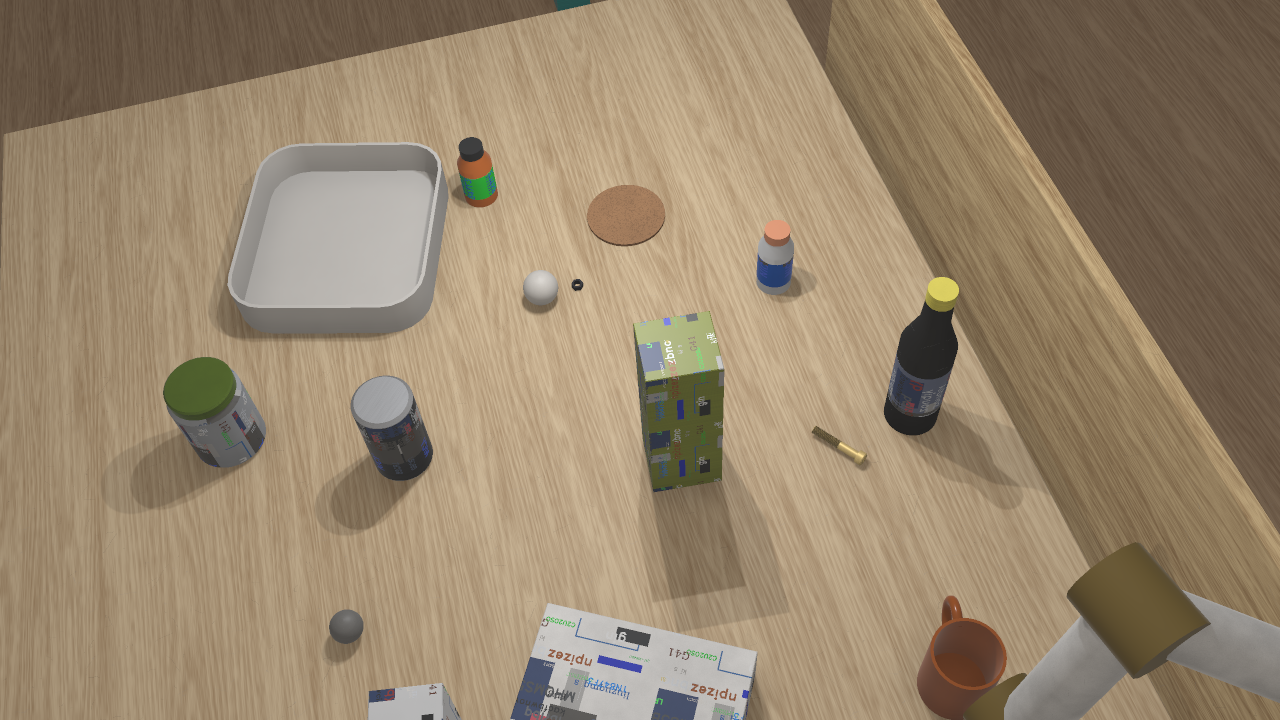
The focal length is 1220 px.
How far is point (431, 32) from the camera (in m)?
2.98
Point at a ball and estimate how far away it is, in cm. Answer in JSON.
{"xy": [346, 626], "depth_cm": 123.4}
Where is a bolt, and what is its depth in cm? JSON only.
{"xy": [841, 445], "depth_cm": 135.0}
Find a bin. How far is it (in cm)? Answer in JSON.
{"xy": [341, 238], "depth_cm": 156.2}
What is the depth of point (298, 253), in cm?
155.2
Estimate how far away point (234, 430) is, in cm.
133.2
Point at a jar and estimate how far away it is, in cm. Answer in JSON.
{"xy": [214, 412], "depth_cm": 129.7}
